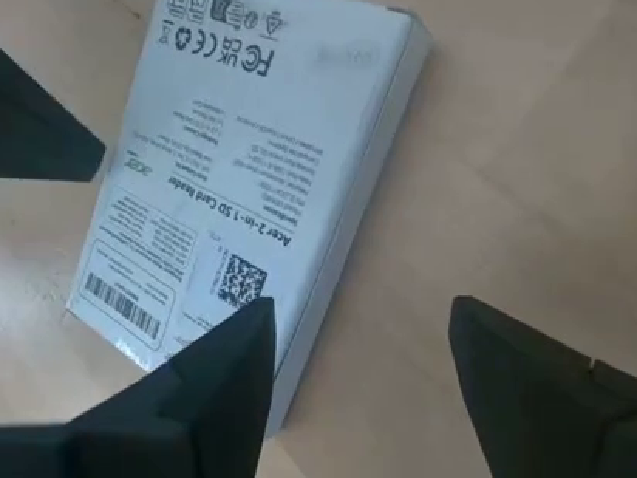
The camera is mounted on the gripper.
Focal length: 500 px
Operator: Distance of the spot at pixel 99,132 relative to the spot at pixel 412,231 (m)? Format: JSON
Robot: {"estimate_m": 0.126}
Operator: Tell me how far into the scene the spot at pixel 95,313 sits, measured from the camera. I need it in m. Format: JSON
Robot: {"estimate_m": 0.158}
Operator: Please identify which of the spot at pixel 412,231 and the spot at pixel 545,427 is nearest the camera. Format: JSON
Robot: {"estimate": "spot at pixel 545,427"}
